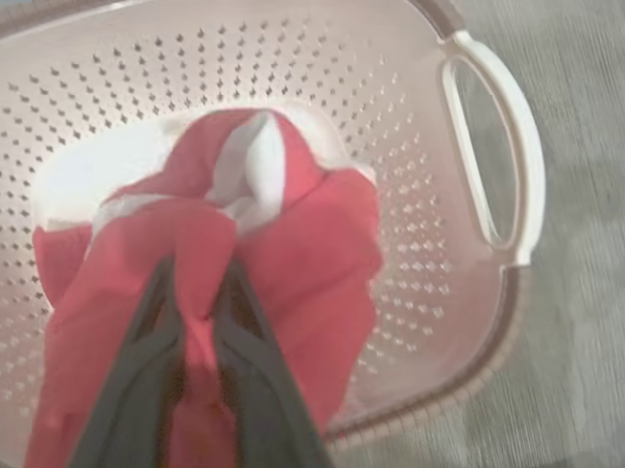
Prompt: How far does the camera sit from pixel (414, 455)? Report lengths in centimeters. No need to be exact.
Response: It's 44 centimeters away.

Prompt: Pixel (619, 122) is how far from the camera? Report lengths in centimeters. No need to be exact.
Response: Around 53 centimeters.

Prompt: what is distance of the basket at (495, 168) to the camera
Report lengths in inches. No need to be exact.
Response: Close to 19 inches.

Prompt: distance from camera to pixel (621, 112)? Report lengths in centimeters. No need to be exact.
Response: About 53 centimeters.

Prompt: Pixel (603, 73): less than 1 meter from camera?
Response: Yes

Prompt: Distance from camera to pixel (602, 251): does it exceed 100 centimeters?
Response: No

